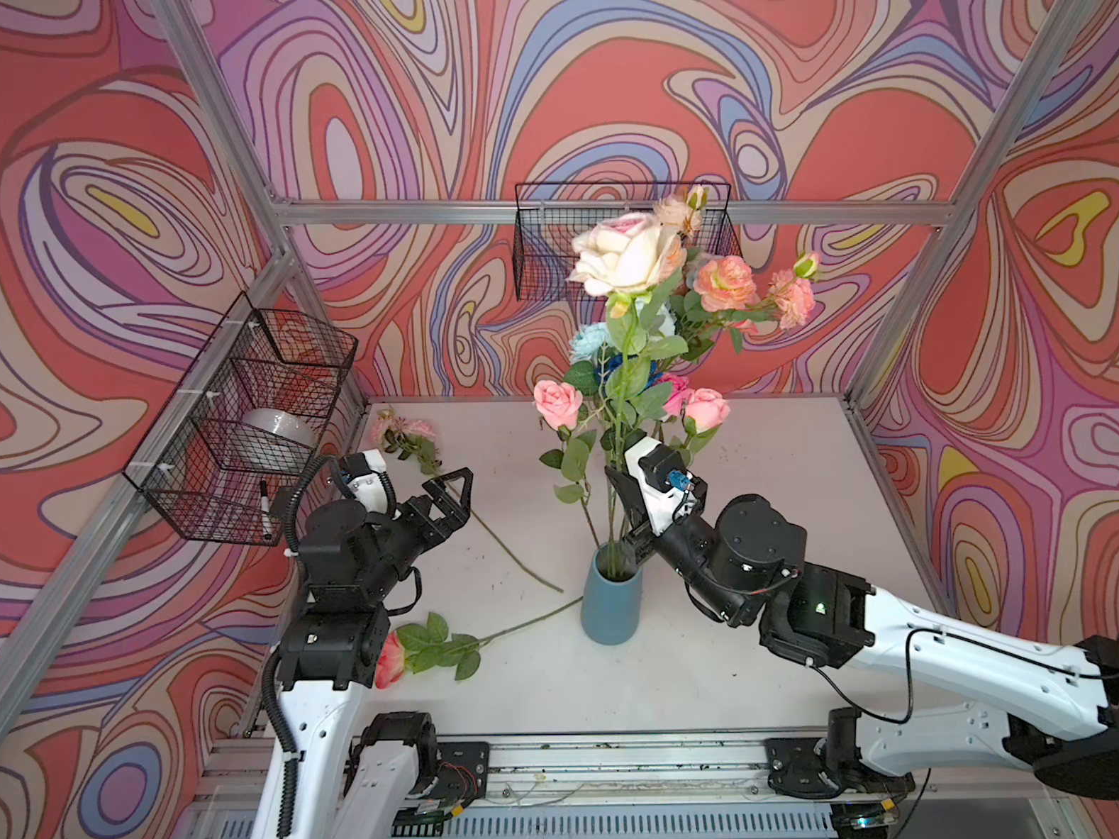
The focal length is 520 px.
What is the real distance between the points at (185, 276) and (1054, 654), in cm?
108.0
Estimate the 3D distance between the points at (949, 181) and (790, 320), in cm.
52.9
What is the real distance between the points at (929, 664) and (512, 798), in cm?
57.5
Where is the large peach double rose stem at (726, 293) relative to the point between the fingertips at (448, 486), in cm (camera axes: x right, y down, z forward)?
36.6, -25.0, -3.6
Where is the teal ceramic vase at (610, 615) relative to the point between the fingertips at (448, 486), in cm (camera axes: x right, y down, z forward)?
22.7, 23.5, 18.8
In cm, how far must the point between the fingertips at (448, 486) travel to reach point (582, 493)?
18.3
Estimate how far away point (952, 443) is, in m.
0.958
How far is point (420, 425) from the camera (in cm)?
111.3
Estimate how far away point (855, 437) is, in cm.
119.1
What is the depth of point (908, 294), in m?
1.062
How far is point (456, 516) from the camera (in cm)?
60.8
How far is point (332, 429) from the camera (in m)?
1.162
